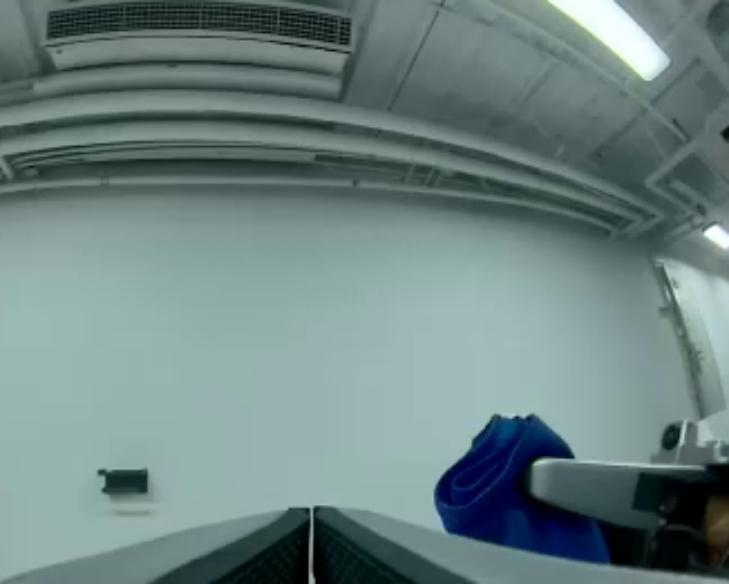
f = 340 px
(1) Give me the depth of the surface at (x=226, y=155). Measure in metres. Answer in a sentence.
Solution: Measured from the camera, the surface at (x=226, y=155) is 1.669 metres away.
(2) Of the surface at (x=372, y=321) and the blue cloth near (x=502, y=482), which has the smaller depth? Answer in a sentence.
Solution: Looking at the surface at (x=372, y=321) and the blue cloth near (x=502, y=482), what sits nearer the lens is the blue cloth near (x=502, y=482).
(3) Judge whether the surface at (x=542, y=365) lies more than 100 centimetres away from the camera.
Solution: Yep
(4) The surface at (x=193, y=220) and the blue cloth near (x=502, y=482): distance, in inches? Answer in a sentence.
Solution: Between the surface at (x=193, y=220) and the blue cloth near (x=502, y=482), the distance is 69.0 inches.
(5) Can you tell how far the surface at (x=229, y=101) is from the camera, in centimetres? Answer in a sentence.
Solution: The z-distance from the camera to the surface at (x=229, y=101) is 130.5 centimetres.
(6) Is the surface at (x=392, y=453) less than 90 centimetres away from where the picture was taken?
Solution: Nope
